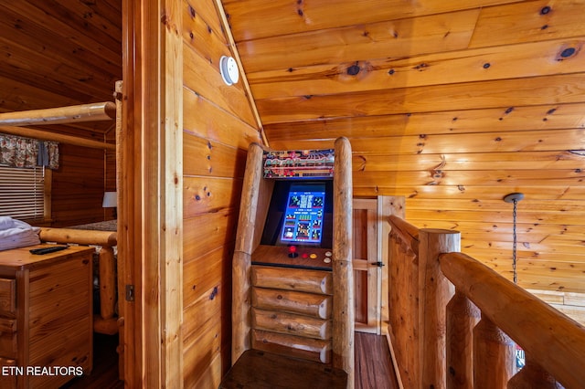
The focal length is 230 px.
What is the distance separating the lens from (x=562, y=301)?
2.73 metres

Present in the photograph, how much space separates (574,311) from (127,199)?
15.3 feet

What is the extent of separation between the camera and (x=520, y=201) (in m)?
2.04

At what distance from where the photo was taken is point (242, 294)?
123cm

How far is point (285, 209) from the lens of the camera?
4.78 ft

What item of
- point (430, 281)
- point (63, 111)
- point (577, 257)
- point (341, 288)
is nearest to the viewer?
point (430, 281)

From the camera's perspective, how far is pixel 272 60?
58.9 inches

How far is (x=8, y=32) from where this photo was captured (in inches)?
84.0

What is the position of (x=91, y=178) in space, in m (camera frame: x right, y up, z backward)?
(-3.51, 0.28, -3.98)

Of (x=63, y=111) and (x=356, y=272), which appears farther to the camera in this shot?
(x=356, y=272)

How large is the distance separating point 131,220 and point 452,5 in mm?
1807

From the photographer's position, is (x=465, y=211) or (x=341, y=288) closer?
(x=341, y=288)

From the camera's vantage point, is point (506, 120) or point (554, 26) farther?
point (506, 120)

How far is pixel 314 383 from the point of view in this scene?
0.93 meters

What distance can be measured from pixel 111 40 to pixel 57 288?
9.24ft

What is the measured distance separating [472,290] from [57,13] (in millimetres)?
3722

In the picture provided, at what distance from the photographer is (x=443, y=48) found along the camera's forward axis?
1.31 m

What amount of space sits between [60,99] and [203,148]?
350 centimetres

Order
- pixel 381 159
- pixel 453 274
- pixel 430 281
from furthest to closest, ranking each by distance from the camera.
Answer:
pixel 381 159, pixel 430 281, pixel 453 274

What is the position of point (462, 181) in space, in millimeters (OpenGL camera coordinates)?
(1501, 117, -2002)

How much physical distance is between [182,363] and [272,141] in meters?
1.62

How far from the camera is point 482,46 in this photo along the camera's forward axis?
50.4 inches

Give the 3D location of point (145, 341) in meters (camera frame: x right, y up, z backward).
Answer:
(-0.56, -0.57, -0.87)
